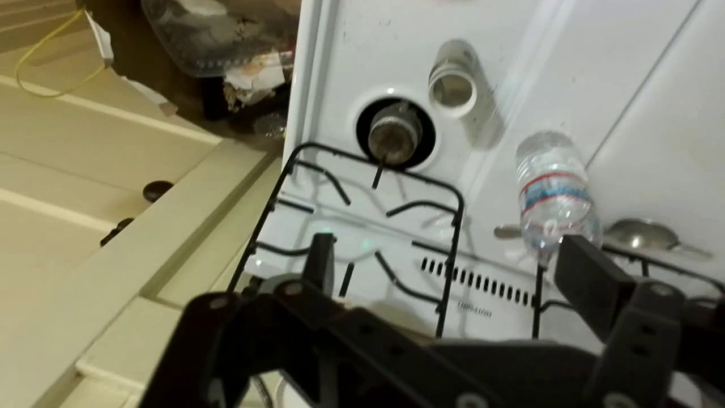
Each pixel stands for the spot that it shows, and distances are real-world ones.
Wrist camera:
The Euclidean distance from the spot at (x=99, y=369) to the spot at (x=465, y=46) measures 50.5 cm.
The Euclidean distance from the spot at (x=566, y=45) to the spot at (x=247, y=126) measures 51.9 cm.
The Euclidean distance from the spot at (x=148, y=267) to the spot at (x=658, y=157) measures 61.5 cm.
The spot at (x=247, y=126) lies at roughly 73.1 cm from the camera.
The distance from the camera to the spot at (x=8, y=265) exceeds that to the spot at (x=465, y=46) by 24.0 cm.
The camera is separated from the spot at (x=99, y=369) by 43.0 cm.
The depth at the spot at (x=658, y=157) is 43.9 cm.
